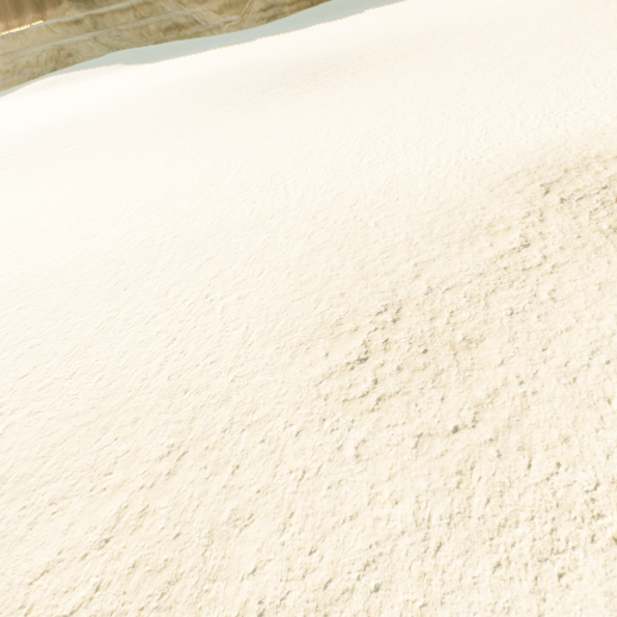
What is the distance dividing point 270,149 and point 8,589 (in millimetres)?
13168

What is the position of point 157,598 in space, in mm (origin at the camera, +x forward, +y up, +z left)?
(3497, -2741, 1422)

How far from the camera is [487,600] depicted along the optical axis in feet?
9.97

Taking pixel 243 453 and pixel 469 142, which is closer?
pixel 243 453

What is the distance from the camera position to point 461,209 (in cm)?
796

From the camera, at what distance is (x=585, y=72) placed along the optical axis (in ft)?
44.3

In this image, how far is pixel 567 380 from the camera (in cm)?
445

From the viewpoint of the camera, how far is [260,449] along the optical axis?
451cm

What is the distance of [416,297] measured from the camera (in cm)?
611

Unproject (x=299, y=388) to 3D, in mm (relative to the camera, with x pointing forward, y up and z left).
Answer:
(5120, -1095, 121)

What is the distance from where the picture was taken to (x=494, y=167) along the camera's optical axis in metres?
9.15

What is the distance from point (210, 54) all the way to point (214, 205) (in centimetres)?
5150

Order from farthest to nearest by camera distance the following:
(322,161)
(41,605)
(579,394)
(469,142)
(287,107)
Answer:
(287,107) > (322,161) > (469,142) > (579,394) > (41,605)

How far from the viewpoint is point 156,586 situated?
3577 millimetres

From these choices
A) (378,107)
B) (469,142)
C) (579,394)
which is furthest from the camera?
(378,107)

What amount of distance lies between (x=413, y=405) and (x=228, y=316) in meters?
3.56

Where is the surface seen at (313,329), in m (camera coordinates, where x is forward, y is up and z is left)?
(5.98, -0.34, -0.08)

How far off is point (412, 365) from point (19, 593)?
197 inches

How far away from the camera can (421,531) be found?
3.52 meters

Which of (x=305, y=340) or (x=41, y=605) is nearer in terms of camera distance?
(x=41, y=605)

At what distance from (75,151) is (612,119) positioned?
73.9 feet

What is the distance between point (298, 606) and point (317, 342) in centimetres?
327

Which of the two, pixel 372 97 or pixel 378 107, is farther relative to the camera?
pixel 372 97
